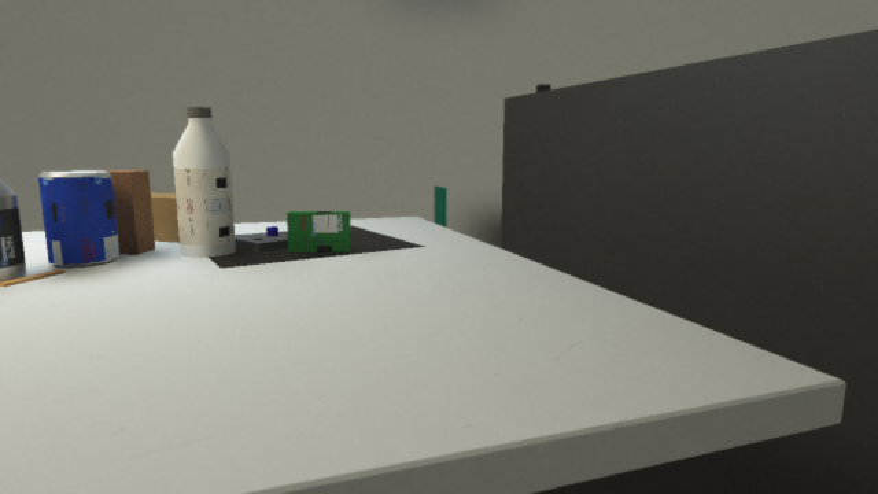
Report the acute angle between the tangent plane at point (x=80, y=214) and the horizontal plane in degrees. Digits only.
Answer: 90
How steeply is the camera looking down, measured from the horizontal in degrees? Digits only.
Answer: 10
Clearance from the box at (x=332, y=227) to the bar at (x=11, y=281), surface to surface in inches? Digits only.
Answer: 9.8
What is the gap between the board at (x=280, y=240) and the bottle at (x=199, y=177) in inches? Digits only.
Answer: 0.4
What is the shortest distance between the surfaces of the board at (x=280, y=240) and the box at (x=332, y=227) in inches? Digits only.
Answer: 0.8
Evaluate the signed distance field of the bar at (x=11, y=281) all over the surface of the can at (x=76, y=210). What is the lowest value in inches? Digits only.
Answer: 0.8
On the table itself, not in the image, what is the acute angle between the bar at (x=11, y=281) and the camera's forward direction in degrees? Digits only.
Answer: 16
